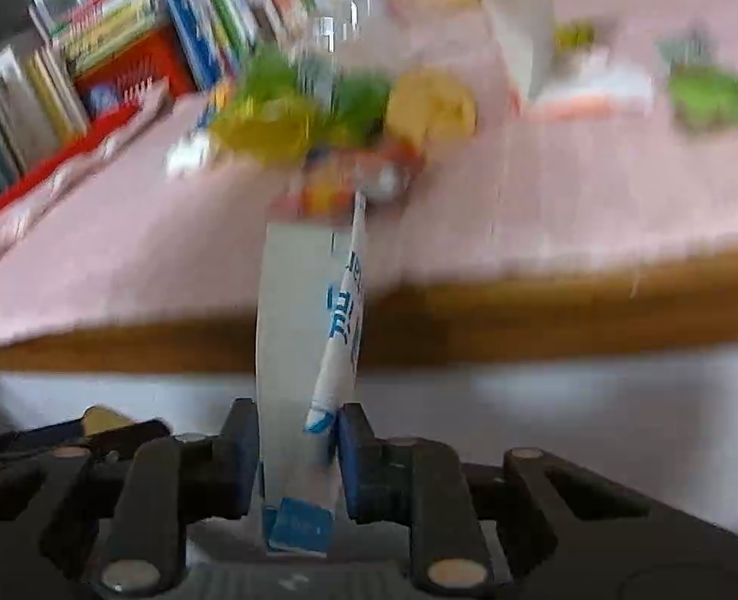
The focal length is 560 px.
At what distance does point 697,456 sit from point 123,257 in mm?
406

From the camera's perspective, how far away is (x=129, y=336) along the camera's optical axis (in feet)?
1.016

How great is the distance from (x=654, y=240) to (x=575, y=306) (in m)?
0.040

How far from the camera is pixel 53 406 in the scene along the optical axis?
515mm

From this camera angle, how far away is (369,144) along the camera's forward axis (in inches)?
13.13

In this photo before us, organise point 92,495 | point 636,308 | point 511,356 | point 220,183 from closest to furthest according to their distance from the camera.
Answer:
point 92,495 → point 636,308 → point 511,356 → point 220,183

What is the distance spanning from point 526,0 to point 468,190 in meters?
0.117

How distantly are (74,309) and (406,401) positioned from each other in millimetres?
223

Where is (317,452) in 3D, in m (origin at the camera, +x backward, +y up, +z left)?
(-0.125, -0.035, 0.011)

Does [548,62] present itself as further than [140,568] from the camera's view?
Yes

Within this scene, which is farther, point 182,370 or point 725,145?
point 182,370

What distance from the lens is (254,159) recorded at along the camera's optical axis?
41.9 cm

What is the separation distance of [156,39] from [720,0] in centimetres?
77.4

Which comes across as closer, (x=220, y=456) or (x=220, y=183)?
(x=220, y=456)

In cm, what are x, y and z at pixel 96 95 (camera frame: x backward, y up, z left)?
(-86.1, 36.3, 47.5)

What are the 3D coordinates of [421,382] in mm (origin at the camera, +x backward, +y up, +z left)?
(-319, -47, -31)

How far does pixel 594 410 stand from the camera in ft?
0.967

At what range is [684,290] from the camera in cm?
18.8

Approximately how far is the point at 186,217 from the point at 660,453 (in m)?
0.354

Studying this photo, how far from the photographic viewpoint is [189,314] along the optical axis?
28.0 centimetres

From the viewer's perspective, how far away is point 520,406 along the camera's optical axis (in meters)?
0.309

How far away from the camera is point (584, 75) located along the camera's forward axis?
326 millimetres

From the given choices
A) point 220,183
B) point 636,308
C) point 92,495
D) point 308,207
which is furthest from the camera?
point 220,183
